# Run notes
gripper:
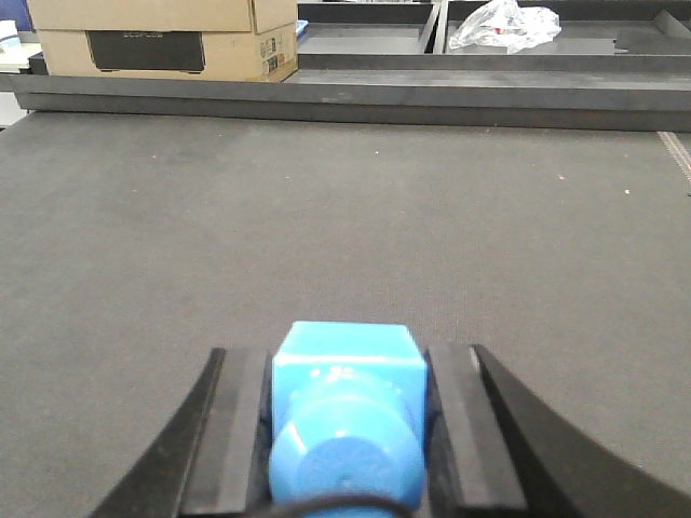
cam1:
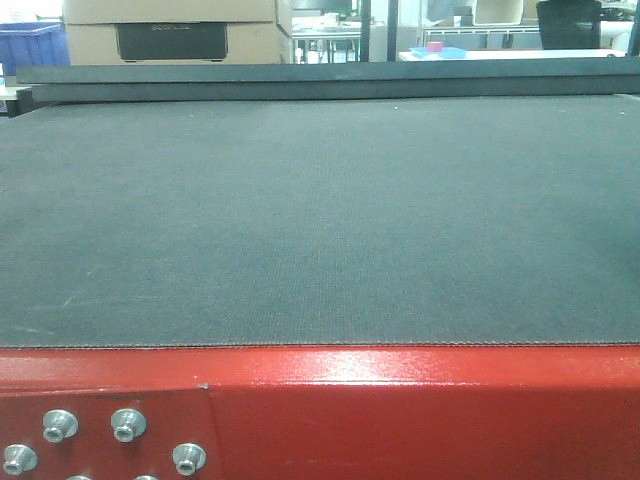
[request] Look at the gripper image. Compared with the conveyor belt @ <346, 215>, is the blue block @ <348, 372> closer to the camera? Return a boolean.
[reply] True
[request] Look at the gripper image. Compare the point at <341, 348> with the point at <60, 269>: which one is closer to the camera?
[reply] The point at <341, 348>.
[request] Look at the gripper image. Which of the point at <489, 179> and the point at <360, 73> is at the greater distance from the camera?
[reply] The point at <360, 73>.
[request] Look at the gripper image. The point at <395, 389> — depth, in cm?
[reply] Roughly 10.3 centimetres.
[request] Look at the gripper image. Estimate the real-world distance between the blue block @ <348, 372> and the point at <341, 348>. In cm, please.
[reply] Roughly 0.8 centimetres.
